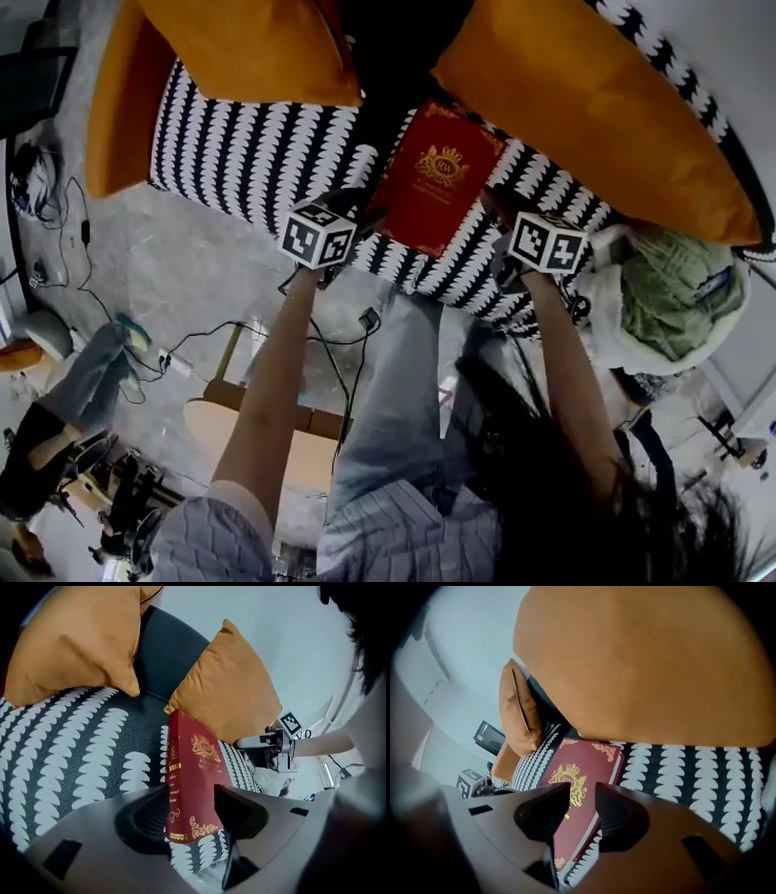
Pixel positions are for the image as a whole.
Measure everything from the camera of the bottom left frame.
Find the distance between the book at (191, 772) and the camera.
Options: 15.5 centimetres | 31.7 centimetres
15.5 centimetres
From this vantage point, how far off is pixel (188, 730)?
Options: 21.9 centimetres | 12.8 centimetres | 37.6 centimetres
21.9 centimetres
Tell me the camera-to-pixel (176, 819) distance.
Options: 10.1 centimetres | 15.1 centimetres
10.1 centimetres
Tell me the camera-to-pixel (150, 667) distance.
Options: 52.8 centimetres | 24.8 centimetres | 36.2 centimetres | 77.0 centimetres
24.8 centimetres
